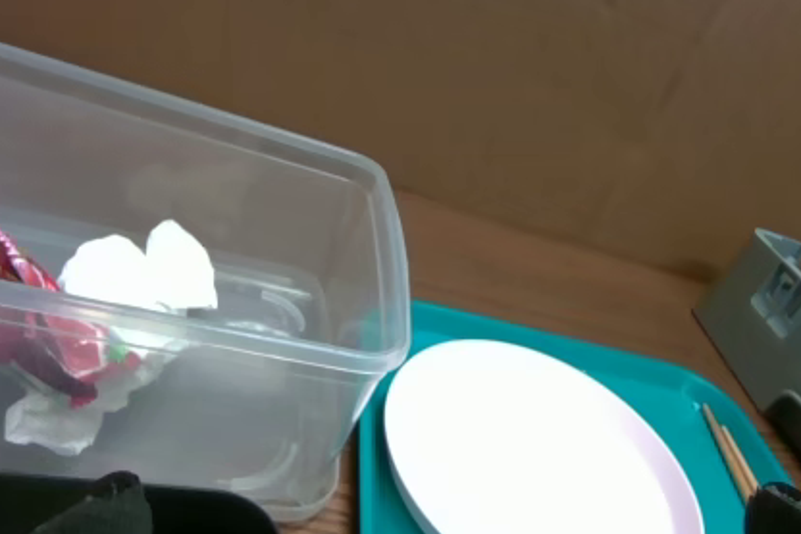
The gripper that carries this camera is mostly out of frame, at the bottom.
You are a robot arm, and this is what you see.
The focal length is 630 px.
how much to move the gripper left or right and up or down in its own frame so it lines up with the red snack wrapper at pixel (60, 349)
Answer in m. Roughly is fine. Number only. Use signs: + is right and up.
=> [-0.12, -0.03]
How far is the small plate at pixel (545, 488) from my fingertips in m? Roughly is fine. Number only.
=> 0.26
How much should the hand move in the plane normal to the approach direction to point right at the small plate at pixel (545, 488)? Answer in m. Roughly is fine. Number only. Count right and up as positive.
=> [0.05, -0.18]
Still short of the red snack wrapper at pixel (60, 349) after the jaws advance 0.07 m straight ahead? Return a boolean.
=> True
